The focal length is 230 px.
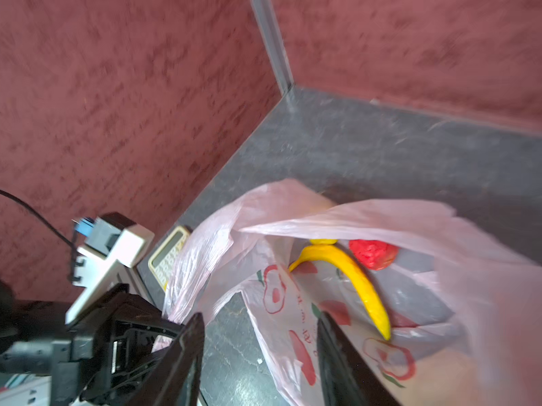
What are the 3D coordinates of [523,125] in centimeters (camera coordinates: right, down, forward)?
(46.4, -13.6, 45.0)

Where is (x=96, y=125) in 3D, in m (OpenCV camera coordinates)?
(-0.374, -0.155, 0.459)

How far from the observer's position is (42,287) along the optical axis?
514 mm

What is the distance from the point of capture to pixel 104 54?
0.421 metres

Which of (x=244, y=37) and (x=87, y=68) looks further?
(x=244, y=37)

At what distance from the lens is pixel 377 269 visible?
0.393 metres

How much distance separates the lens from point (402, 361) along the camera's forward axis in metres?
0.315

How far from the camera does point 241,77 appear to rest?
66.5cm

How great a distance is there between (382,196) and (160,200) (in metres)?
0.570

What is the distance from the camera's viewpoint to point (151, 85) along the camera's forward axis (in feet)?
1.649

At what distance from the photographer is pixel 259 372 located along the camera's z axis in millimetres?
400

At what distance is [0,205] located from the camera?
0.404 meters

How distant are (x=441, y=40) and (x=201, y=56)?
0.510 metres

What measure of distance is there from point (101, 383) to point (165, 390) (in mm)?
214

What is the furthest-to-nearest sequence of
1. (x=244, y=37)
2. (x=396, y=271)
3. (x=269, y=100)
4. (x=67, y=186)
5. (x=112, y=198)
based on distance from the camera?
(x=269, y=100) → (x=244, y=37) → (x=112, y=198) → (x=67, y=186) → (x=396, y=271)

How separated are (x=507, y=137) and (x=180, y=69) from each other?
2.261ft

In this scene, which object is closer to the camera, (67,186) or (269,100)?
(67,186)

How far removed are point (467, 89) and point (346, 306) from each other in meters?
0.460

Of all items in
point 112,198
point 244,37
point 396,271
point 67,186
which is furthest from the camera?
point 244,37

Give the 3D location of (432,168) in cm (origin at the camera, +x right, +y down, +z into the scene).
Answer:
(31.3, -6.4, 46.8)

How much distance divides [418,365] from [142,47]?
701 millimetres

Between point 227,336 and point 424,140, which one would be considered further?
point 424,140

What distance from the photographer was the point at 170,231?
627mm
